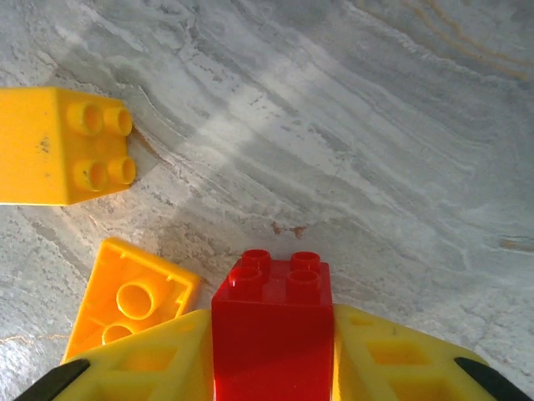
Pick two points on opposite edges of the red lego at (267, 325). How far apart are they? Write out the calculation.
True size: about 3.1 cm
Opposite edges: (212, 325), (334, 325)
Apparent size = 334 - 212 = 122 px
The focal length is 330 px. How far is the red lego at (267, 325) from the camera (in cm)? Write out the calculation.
Depth = focal length * true size / apparent size = 330 * 3.1 / 122 = 8.4 cm
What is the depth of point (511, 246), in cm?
10.4
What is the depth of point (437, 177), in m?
0.104
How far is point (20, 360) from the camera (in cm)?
14.1
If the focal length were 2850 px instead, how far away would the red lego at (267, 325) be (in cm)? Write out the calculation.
Depth = focal length * true size / apparent size = 2850 * 3.1 / 122 = 72.4 cm
